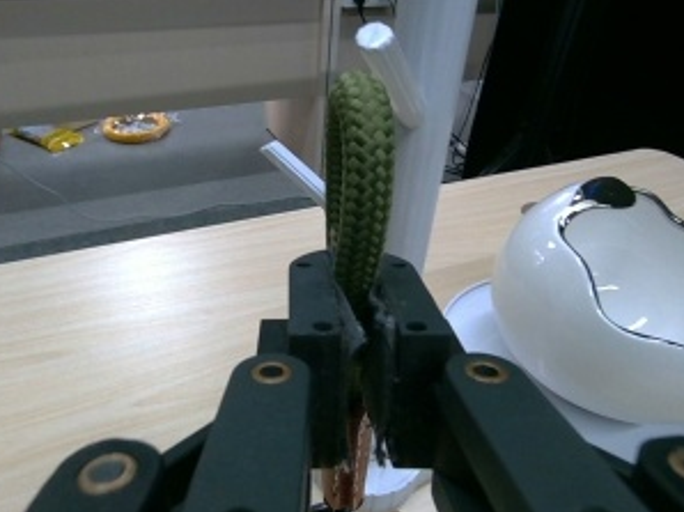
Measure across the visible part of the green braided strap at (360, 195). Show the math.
Actual span: about 4.3 cm
Edge pixels: (360, 72), (360, 315)
Span in pixels = 315 - 72 = 243 px
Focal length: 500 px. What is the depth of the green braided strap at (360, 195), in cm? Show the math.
Depth = focal length * actual span / span in pixels = 500 * 4.3 / 243 = 8.8 cm
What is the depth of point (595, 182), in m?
0.258
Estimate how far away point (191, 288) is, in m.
0.363
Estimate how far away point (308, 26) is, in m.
1.529
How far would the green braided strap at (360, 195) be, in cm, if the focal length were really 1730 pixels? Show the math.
Depth = focal length * actual span / span in pixels = 1730 * 4.3 / 243 = 30.6 cm
